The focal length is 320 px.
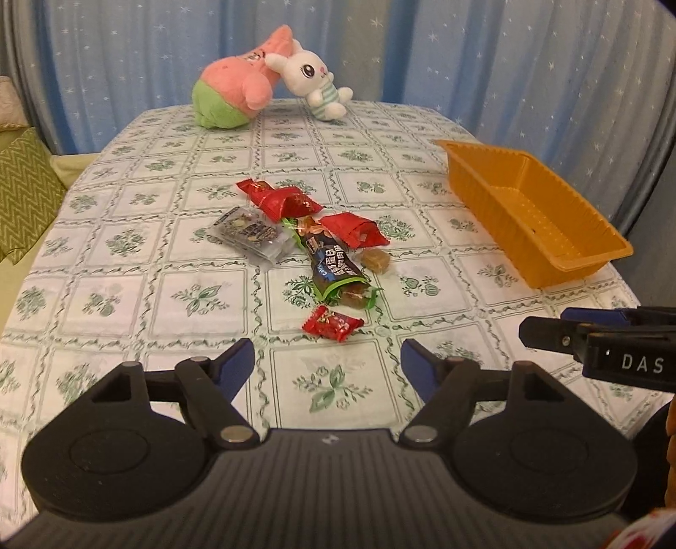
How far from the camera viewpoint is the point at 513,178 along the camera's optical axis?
46.2cm

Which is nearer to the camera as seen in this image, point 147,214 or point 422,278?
point 422,278

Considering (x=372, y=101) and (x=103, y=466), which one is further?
(x=372, y=101)

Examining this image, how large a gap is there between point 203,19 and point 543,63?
1002mm

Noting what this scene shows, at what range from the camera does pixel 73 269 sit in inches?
9.99

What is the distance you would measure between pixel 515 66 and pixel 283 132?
0.74 metres

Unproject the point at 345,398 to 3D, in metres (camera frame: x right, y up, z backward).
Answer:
(0.011, -0.091, -0.206)

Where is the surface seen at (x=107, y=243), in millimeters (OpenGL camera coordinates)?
(-247, 26, -288)

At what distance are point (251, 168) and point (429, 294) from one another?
11.36 inches

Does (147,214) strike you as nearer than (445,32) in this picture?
Yes

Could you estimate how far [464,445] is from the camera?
53 mm

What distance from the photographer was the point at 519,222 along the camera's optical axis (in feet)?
0.91

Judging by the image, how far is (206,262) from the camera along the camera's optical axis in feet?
0.93

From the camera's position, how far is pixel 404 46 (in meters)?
0.71

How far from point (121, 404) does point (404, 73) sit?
958 mm

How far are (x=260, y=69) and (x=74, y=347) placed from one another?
52.5 centimetres

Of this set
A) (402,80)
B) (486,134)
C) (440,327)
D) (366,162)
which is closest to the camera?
(440,327)

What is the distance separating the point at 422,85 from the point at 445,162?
0.45 metres

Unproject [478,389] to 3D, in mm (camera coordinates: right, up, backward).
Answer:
(44, -36, -81)

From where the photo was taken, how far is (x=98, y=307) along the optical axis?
23.0cm

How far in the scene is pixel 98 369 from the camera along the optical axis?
0.19 metres

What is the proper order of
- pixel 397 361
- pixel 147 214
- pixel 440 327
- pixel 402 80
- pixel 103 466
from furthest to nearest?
pixel 402 80 > pixel 147 214 > pixel 440 327 > pixel 397 361 > pixel 103 466

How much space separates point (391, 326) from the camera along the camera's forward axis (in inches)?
10.00
